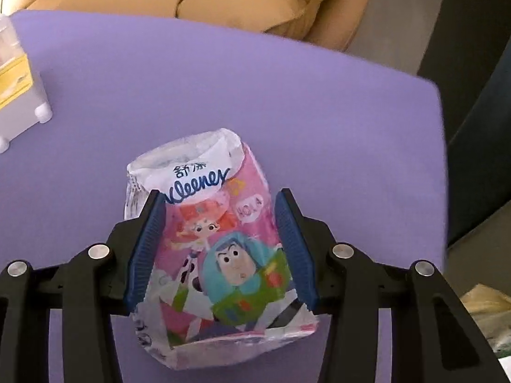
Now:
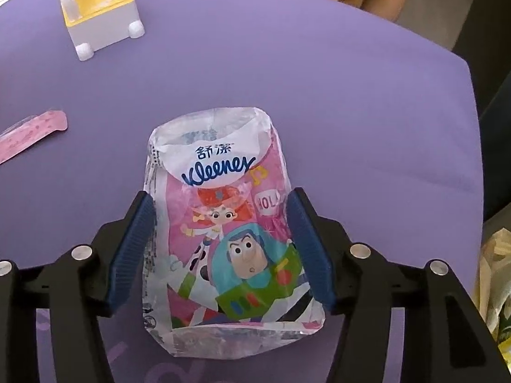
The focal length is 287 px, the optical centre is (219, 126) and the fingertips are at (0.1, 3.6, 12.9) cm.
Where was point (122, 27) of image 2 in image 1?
[30, 112]
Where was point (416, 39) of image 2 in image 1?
[371, 67]
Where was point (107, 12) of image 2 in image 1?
[10, 102]
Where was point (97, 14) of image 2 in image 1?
[2, 106]
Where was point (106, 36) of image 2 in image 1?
[17, 124]
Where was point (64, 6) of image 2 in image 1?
out of view
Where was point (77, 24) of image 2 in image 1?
out of view
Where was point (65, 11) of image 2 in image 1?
out of view
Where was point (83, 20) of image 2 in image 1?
out of view
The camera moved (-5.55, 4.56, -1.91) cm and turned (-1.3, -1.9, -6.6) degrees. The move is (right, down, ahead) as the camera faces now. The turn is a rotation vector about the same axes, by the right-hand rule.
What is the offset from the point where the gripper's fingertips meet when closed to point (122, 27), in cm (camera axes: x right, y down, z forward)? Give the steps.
Match in image 1: (30, 112)
Lens distortion: too large to triangulate
Depth by eye ~ 19.5 cm
Right of the camera ~ -7.2 cm
Down from the camera ~ -7.4 cm
From the fingertips = (right, down, depth) - fingertips = (-7.2, -7.4, 19.5) - (0.1, 3.6, 12.9) = (-7.3, -11.0, 6.6) cm
Between the fingers? no
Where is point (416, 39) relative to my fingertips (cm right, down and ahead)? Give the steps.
Match in image 1: (371, 67)
Lens distortion: too large to triangulate
Depth by eye ~ 19.9 cm
Right of the camera ~ 17.3 cm
Down from the camera ~ -7.6 cm
From the fingertips = (right, down, depth) - fingertips = (17.3, -7.6, 19.9) - (0.1, 3.6, 12.9) = (17.2, -11.2, 7.0) cm
Between the fingers? no
